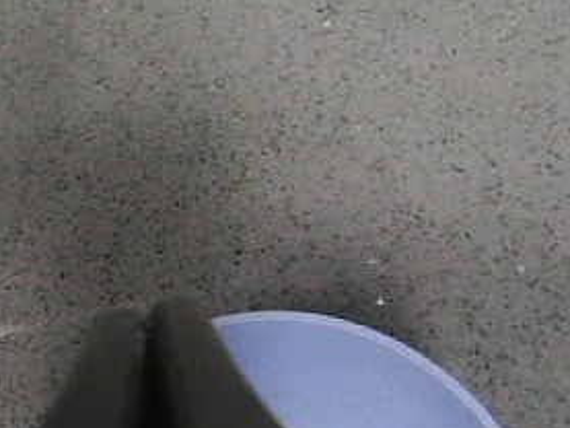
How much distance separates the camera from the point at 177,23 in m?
0.472

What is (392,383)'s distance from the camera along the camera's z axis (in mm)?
319

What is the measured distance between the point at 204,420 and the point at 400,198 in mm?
325

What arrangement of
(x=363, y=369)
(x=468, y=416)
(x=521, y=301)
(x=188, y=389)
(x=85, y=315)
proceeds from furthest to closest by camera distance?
(x=85, y=315) → (x=521, y=301) → (x=363, y=369) → (x=468, y=416) → (x=188, y=389)

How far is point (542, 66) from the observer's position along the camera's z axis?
1.391ft

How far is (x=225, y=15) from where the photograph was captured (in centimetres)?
46.8

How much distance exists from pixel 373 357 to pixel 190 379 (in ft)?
0.732

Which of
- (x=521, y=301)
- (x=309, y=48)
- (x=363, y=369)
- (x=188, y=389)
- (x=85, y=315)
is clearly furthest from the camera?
(x=309, y=48)

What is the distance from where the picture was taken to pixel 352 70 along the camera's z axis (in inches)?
17.36

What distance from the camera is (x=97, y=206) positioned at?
0.433 metres

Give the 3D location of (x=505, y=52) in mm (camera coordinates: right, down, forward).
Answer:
(91, -68, 431)

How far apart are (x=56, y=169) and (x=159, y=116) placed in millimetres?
53

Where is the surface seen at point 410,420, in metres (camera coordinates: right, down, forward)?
(0.037, 0.062, 0.325)

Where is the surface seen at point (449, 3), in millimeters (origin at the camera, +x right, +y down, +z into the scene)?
(72, -92, 447)

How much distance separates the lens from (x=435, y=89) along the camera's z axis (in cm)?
42.9

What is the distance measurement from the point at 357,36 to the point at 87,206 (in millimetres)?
141

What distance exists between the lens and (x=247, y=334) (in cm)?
32.1

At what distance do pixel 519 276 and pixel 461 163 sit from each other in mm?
51

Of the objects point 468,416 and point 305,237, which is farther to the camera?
point 305,237

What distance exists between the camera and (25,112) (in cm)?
46.5

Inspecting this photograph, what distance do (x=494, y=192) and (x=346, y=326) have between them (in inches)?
4.68

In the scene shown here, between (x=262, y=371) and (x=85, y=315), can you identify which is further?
(x=85, y=315)

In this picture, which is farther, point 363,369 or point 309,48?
point 309,48
